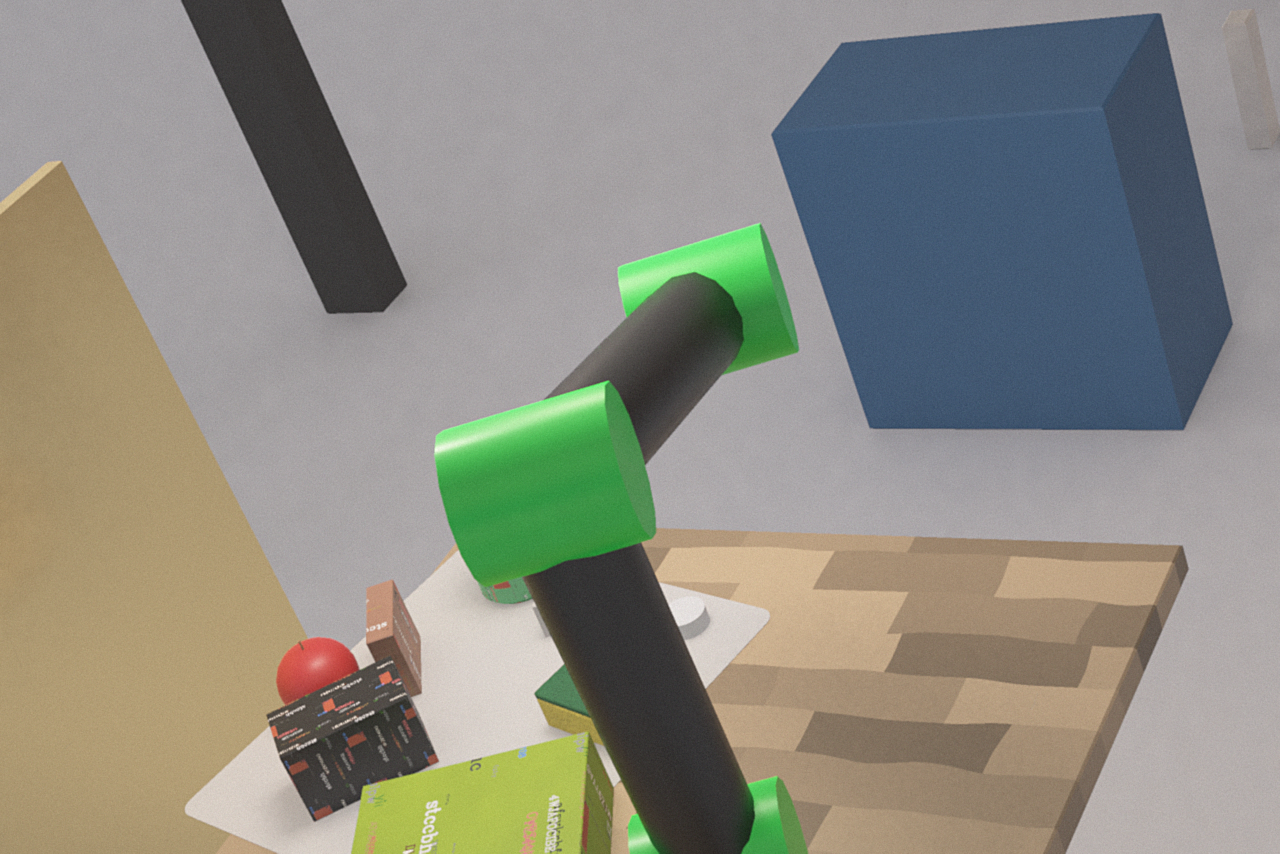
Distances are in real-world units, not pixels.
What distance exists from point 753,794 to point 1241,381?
6.403 ft

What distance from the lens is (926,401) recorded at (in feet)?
11.470

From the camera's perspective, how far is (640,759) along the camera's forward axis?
4.991 feet

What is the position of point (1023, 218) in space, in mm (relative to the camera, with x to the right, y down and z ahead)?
(527, -286, 3213)

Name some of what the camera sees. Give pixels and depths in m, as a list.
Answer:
- cap (690, 616): 2.053 m

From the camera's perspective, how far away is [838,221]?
336.1cm

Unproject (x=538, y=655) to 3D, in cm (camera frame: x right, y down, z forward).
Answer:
(-9.2, 20.6, 210.9)

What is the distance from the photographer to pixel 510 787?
6.102 ft

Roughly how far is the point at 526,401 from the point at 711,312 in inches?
93.99

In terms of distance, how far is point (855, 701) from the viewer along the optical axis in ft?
6.275

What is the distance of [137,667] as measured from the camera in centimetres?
238.6

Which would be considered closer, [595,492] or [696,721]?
[595,492]

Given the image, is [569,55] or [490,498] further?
[569,55]

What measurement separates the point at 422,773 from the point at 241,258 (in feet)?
10.256

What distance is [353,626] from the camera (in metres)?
3.604

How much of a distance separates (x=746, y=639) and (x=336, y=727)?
36.0 cm

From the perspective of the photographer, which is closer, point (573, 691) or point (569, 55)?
point (573, 691)

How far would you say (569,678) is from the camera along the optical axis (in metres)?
1.999
